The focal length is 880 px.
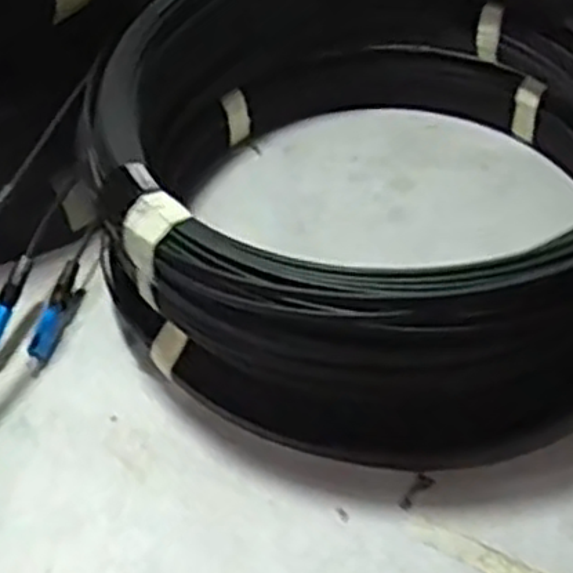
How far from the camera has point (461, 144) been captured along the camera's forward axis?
1.841 ft

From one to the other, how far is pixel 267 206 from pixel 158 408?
0.502 feet

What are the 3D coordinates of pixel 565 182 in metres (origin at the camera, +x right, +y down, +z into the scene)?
(0.166, -0.061, 0.532)

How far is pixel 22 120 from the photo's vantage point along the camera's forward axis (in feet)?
1.446

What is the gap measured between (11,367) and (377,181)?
0.783ft

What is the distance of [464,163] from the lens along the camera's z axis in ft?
1.802

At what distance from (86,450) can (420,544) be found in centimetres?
16.5

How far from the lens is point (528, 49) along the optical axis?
19.84 inches

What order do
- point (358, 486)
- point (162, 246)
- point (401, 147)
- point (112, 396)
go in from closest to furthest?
point (162, 246) → point (358, 486) → point (112, 396) → point (401, 147)

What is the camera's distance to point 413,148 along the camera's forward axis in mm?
552

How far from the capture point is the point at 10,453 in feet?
1.383

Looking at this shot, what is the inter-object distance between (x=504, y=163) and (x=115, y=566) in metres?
0.334

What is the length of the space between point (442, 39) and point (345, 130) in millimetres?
79

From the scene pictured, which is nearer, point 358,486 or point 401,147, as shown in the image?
point 358,486

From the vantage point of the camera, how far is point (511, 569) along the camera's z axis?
14.57 inches

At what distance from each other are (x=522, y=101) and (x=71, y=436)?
1.061 ft

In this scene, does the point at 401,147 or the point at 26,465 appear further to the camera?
the point at 401,147

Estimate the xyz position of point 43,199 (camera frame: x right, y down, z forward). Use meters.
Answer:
(-0.136, -0.049, 0.494)

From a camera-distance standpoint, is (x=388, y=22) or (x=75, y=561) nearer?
(x=75, y=561)

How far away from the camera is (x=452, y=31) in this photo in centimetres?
53.1

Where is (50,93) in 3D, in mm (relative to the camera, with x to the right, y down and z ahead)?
(-116, -94, 434)

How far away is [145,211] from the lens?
363mm

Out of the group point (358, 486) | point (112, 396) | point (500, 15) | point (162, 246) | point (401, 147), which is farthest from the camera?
point (401, 147)
